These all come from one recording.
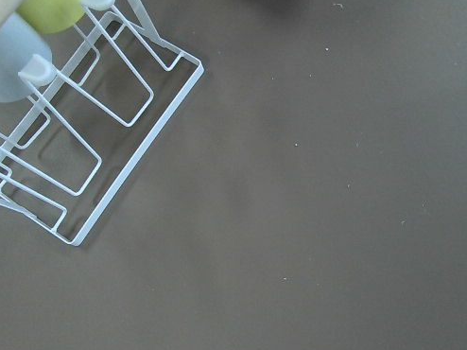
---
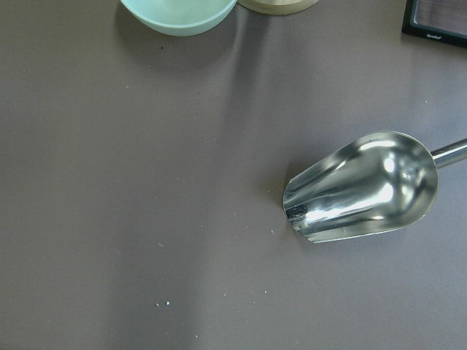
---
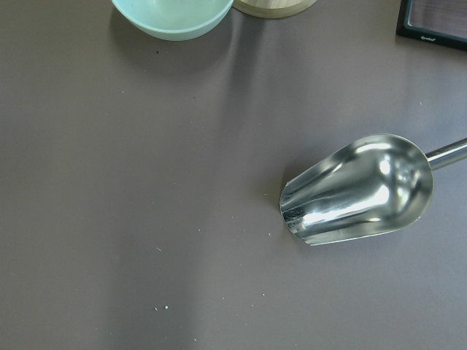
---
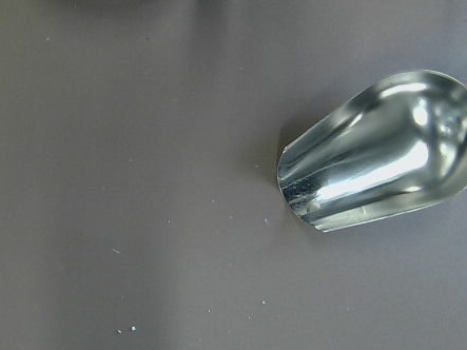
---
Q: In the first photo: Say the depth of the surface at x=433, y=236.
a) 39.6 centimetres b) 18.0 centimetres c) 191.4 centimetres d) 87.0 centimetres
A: a
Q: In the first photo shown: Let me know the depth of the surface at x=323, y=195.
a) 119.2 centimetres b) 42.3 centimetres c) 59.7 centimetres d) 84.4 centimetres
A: b
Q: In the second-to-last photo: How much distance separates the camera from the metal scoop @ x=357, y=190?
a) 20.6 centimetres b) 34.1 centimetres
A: b
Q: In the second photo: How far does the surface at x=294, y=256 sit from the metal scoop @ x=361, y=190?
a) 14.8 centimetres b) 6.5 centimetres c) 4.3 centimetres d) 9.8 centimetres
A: d
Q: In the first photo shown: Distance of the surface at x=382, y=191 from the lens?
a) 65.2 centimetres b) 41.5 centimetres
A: b
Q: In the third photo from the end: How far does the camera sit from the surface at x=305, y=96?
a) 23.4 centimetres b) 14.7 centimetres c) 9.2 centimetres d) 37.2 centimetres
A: d
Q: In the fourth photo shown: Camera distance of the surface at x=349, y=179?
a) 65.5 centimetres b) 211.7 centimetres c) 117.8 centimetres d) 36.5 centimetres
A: d
